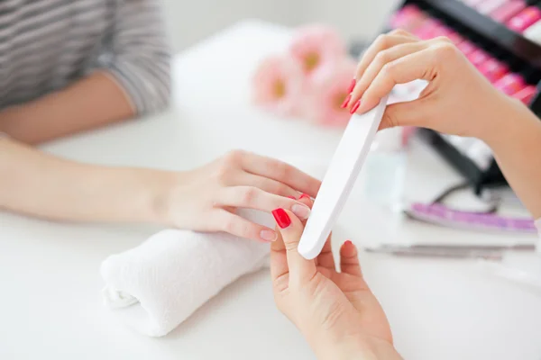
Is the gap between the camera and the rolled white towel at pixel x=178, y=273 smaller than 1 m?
yes
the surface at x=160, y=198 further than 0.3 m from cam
yes
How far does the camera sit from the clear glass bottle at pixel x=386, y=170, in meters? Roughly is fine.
around 0.85 m
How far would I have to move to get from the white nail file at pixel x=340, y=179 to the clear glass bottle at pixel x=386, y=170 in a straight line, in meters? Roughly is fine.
around 0.22 m
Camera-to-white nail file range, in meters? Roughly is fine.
around 0.64 m
